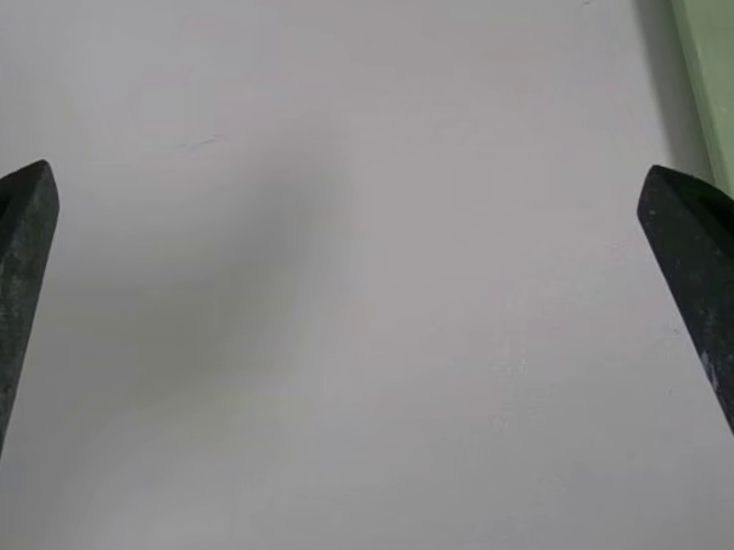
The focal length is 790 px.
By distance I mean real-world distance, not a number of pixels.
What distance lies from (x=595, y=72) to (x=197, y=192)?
129 mm

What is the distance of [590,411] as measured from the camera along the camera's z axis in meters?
0.24

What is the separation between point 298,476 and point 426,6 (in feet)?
0.49

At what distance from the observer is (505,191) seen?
24.3cm

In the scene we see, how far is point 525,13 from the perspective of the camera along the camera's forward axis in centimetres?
24.7

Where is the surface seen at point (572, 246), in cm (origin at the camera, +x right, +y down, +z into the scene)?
(6.1, -0.9, 24.3)

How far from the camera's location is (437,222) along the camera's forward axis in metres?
0.24

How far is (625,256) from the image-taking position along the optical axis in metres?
0.24

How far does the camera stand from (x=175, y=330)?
23.8 centimetres

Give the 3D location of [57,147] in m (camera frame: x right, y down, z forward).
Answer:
(-0.099, -0.041, 0.241)

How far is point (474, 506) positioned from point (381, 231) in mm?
85

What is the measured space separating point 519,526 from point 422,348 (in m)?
0.06

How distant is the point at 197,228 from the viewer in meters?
0.24

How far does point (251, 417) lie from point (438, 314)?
64 millimetres

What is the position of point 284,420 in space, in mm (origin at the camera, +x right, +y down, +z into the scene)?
(-25, 43, 237)

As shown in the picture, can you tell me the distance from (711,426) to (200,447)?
0.490 ft

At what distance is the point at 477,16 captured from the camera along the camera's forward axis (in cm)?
24.7

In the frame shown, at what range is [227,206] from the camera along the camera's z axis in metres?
0.24
